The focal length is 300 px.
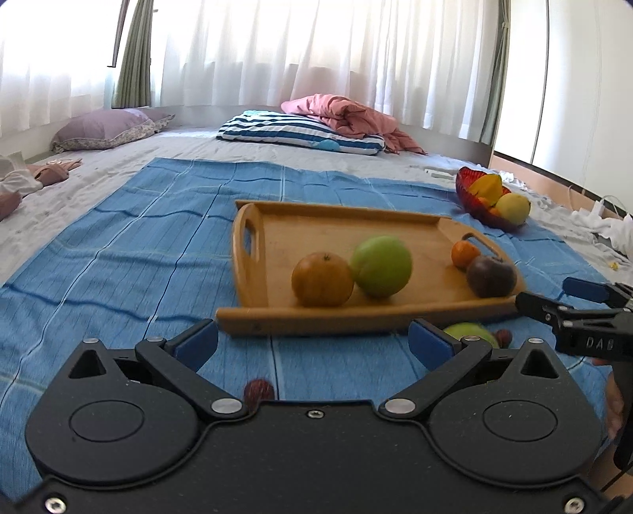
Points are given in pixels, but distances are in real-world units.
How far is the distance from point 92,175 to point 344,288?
2.129 feet

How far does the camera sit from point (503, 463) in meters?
0.035

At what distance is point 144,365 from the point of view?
0.076 meters

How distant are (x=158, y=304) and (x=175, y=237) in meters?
0.125

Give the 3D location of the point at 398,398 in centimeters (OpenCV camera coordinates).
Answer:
(2.0, 3.6, 6.3)

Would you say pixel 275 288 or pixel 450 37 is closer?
pixel 275 288

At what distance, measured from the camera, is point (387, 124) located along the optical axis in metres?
1.365

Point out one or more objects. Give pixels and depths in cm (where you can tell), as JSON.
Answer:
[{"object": "dark purple fruit", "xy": [491, 277], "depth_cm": 28.8}, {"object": "green fruit", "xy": [471, 333]}, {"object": "red bowl", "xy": [466, 186], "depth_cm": 65.2}, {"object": "green apple", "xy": [382, 265], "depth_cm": 25.4}, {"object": "wooden tray", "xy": [277, 229], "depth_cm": 39.5}, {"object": "small mandarin", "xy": [464, 252], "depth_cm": 35.2}]

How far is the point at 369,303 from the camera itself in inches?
10.96

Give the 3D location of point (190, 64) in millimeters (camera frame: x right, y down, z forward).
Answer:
(-721, -1070, 1351)

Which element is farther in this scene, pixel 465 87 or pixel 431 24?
pixel 465 87

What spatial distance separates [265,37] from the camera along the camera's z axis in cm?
134.1

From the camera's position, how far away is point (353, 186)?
658 millimetres

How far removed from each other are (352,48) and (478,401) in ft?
6.082

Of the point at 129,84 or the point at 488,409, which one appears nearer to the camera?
the point at 488,409

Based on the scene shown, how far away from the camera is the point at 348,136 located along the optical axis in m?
1.152

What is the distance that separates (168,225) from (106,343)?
21.8 cm

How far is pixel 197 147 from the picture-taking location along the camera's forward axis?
922 millimetres
